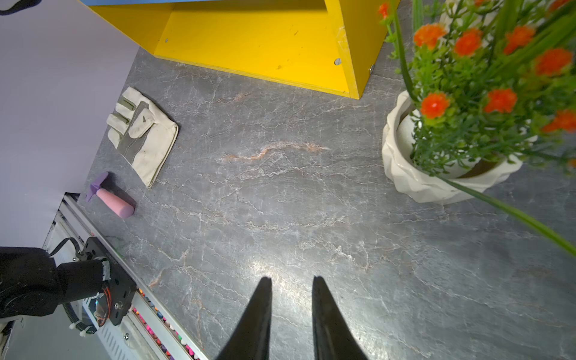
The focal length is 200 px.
Say which is more distant from the camera: the floor @ (280,193) or the rack @ (249,37). Answer: The rack
Say which is more distant from the camera: point (90,117) or the work glove @ (142,137). Answer: Point (90,117)
Say which is more distant from the camera: point (229,335) or point (153,202). Answer: Point (153,202)
Say which is more distant from the camera: point (387,249) or point (468,17). Answer: Point (387,249)
How far off is the rack @ (249,37) from the floor @ (280,193)? Don't use digits. Answer: Twenty-six centimetres
distance from camera to point (376,289)? Don't use digits. Answer: Twenty-one centimetres
For this image, determine the depth of point (401,244). Don't use digits. Answer: Twenty-one centimetres
